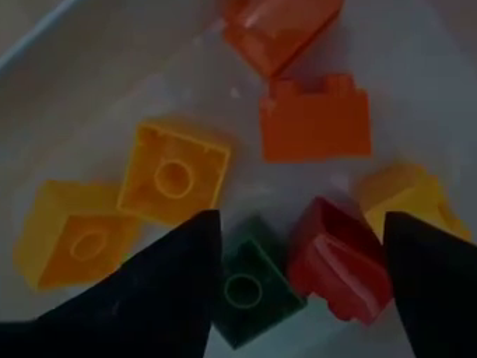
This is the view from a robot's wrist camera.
### Which vertical rule-of-thirds line is the orange block at (316, 123) farther from: left or right? Return JSON.
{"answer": "left"}

### Suppose someone pokes the red block at (337, 263) so it slides right in the picture; does it go toward the centre or away from the centre of the frame? Return JSON.
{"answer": "away from the centre"}

### Compared with panning left, does panning the camera right carry less or more chance of the red block at (337, 263) blocking the middle of the view? Return JSON.
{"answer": "more"}

